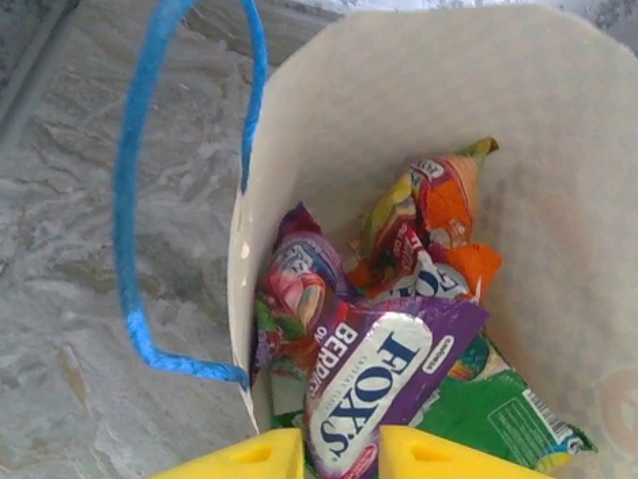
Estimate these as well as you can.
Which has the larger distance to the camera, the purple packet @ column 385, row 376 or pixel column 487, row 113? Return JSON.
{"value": "pixel column 487, row 113"}
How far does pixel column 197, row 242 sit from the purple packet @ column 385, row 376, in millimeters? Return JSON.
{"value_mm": 251}
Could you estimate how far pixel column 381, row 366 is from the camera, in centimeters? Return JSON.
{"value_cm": 27.2}
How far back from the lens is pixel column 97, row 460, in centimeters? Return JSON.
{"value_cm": 37.8}
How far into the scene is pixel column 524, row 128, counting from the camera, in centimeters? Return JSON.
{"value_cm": 33.2}
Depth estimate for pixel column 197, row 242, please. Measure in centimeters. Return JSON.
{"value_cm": 47.1}
